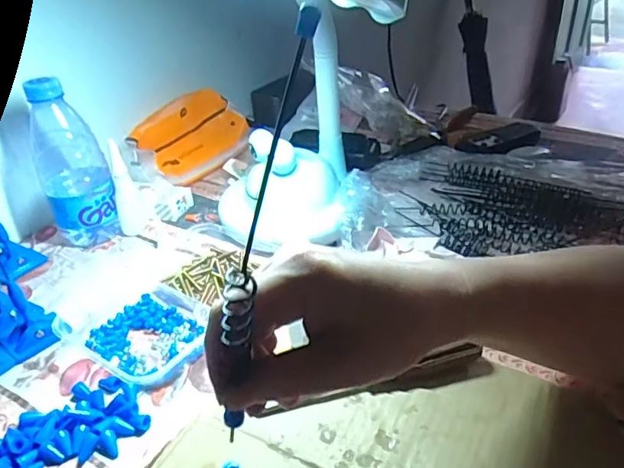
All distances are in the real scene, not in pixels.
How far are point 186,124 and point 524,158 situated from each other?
1.349 ft

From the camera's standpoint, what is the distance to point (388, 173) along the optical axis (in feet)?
1.902

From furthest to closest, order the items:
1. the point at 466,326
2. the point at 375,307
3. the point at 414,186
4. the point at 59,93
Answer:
the point at 414,186
the point at 59,93
the point at 466,326
the point at 375,307

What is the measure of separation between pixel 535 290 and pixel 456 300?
0.057 m

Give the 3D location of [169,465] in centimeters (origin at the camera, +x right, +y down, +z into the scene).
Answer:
(-8.6, 14.0, 30.9)

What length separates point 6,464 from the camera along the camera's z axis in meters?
0.309

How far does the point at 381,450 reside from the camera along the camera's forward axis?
1.010 feet

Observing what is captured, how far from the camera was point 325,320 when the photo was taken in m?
0.214

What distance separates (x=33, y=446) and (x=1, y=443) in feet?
0.066

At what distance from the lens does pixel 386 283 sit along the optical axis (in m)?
0.218

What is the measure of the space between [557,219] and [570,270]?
0.236m

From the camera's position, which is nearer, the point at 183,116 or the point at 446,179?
the point at 446,179

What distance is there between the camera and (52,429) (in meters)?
0.331

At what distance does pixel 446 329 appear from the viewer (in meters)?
0.233

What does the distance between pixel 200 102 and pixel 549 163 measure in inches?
16.80

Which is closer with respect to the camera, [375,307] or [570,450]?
[375,307]

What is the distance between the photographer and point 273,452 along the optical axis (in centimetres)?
31.3

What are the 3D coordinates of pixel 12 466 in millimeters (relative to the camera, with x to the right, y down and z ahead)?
(-181, 141, 310)

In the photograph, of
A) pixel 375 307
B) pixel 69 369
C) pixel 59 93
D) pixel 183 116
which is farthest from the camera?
pixel 183 116

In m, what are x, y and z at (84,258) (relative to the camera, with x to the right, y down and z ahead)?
(-0.227, 0.025, 0.510)

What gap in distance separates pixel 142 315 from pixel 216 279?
0.224 ft

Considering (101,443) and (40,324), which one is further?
(40,324)

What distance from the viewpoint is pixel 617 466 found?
29.6cm
